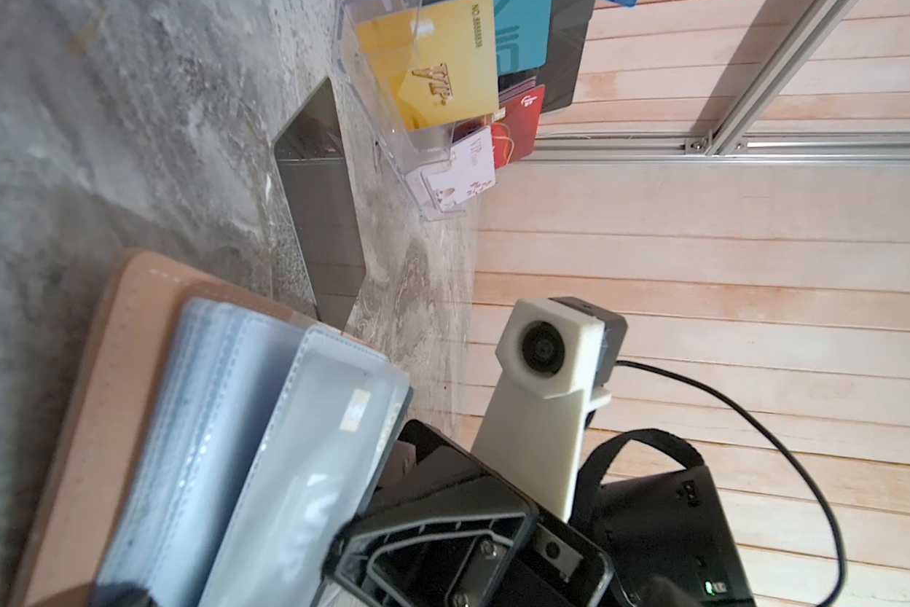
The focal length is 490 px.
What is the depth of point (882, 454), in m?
0.733
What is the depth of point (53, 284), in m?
0.080
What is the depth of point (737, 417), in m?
0.779
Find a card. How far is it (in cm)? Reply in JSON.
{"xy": [430, 49], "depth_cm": 21.2}
